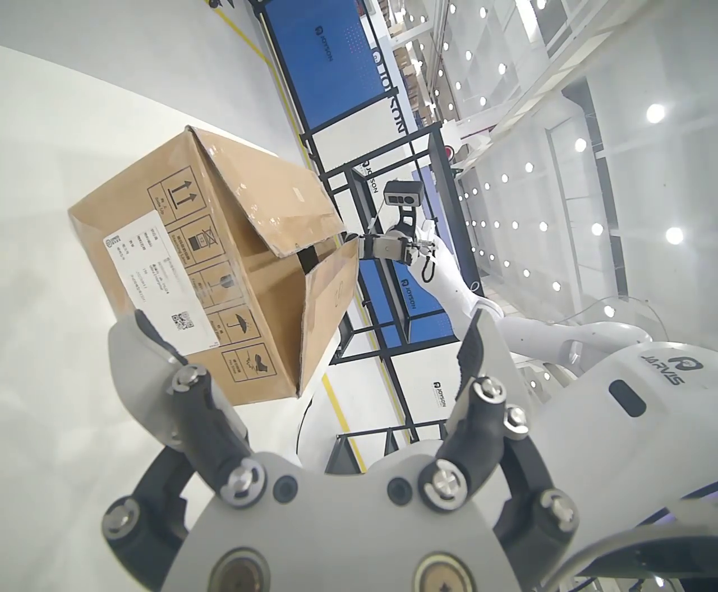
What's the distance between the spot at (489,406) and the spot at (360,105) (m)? 3.387 meters
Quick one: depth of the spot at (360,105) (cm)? About 274.0 centimeters.
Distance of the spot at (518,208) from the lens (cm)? Maybe 602.6 centimeters.
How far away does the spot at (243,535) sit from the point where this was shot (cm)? About 4.9 centimeters from the camera.
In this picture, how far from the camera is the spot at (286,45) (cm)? 270.6 centimeters from the camera.
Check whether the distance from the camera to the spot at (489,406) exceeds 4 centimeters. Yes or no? yes
